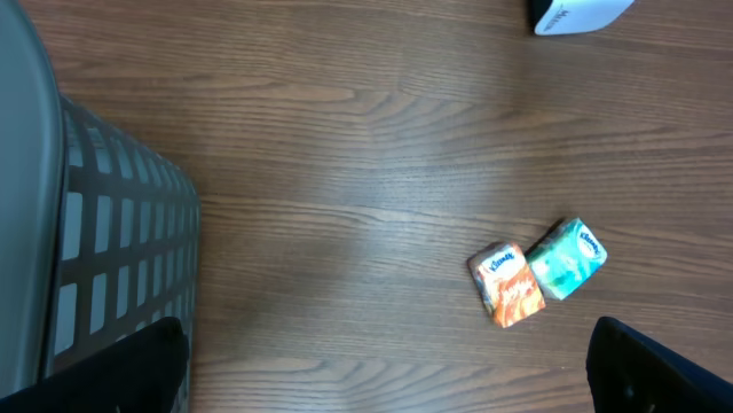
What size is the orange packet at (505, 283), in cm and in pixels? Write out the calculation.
Physical size ~ 7.8 cm
Edges: (488, 248), (522, 317)
Size in pixels = sqrt((522 - 488)**2 + (317 - 248)**2) = 77 px
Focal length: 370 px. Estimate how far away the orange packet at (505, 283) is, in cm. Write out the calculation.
Distance = focal length * physical size / size in pixels = 370 * 7.8 / 77 = 37.5 cm
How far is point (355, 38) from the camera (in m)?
0.396
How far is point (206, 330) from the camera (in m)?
0.380
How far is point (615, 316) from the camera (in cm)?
41.8
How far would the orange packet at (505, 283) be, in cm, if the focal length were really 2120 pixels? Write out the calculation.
Distance = focal length * physical size / size in pixels = 2120 * 7.8 / 77 = 214.8 cm
